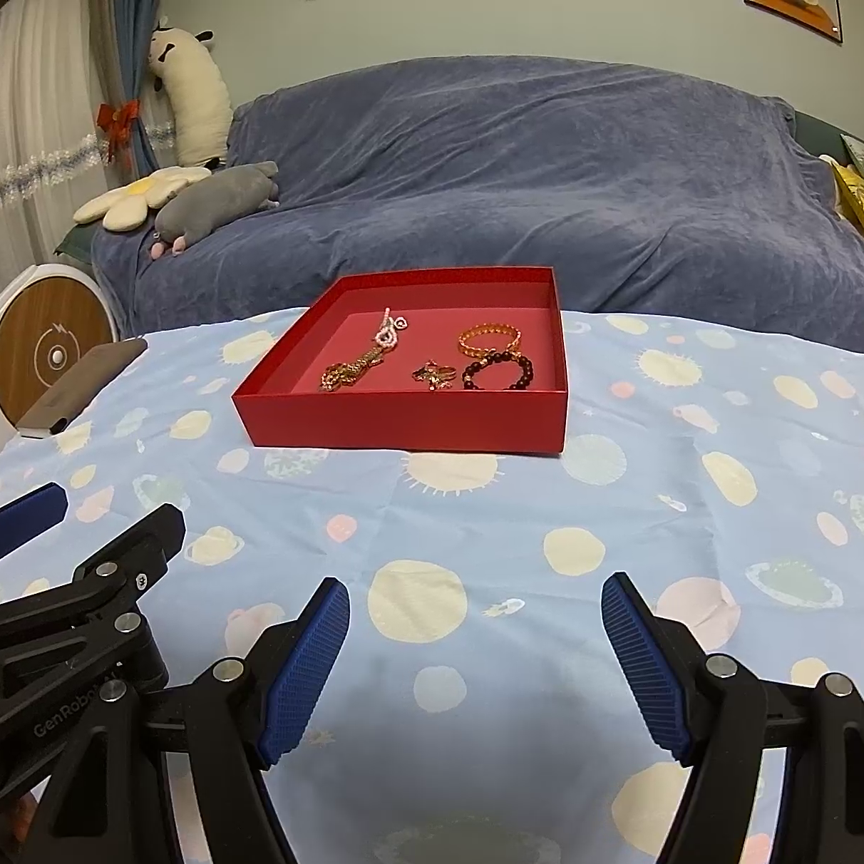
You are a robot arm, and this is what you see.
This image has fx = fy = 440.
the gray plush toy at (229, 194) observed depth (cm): 97.5
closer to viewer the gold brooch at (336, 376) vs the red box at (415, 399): red box
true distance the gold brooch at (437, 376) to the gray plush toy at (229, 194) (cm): 116.7
